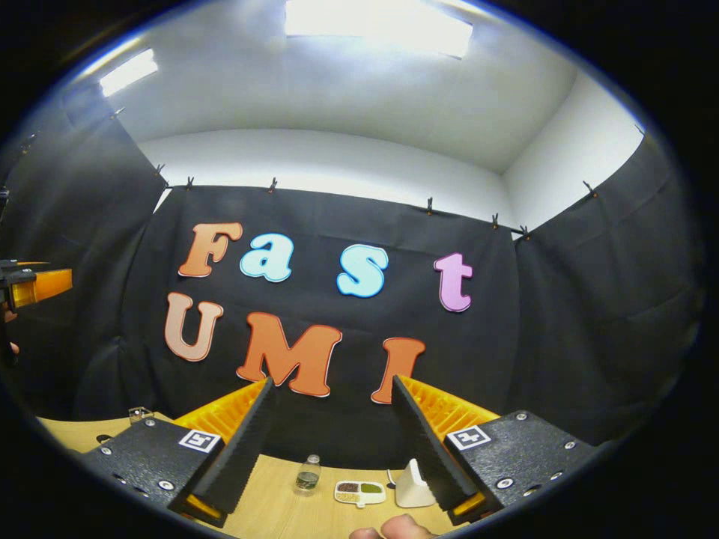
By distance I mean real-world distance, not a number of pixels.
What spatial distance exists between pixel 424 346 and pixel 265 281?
1.724 ft

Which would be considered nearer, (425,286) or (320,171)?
(425,286)

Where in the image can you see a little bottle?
(308, 474)

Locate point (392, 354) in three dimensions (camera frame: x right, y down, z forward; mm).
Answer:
(98, 272, 640)

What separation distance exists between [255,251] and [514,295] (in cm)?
92.7

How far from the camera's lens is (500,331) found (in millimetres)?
716

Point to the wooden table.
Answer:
[292, 516]

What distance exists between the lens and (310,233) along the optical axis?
754 mm

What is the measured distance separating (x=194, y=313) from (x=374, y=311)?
0.565 m

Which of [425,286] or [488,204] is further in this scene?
[488,204]

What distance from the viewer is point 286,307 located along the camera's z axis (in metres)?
0.652

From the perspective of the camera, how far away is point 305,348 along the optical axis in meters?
0.619

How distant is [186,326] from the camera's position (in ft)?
1.955

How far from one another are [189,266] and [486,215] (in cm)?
184.7

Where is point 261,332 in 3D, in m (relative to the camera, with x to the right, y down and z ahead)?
(-0.272, 0.201, 0.613)

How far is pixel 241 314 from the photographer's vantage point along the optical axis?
63.7cm

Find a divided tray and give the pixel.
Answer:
(359, 491)

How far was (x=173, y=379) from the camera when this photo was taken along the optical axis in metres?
0.523

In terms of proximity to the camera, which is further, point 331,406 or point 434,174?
point 434,174

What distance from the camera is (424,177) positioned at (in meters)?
1.566
